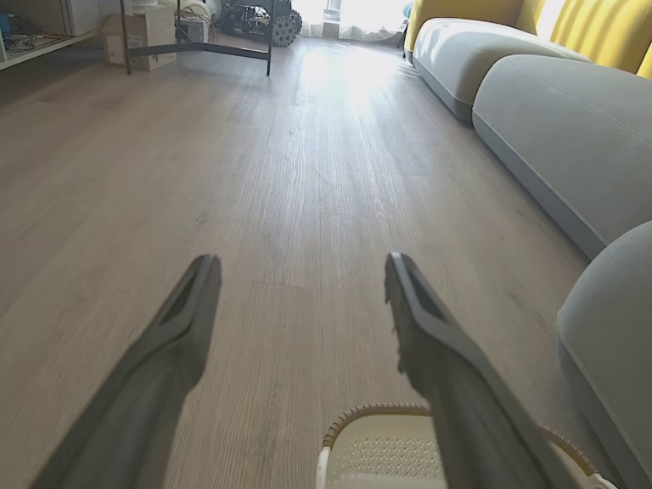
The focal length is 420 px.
How much distance lies between the basket at <368, 415> and the point at <580, 128>, point to point? Use inches.
=> 38.8 inches
In this image, is the basket at <368, 415> over 10 inches away from the camera?
=> Yes
Farther one, the point at <73, 89> or the point at <69, 66>?
=> The point at <69, 66>
Out of the point at <298, 38> and the point at <451, 227>, which is closer in?
=> The point at <451, 227>
How far do you reckon the point at <298, 38> is from the point at <451, 227>? Use inches.
=> 119.8 inches
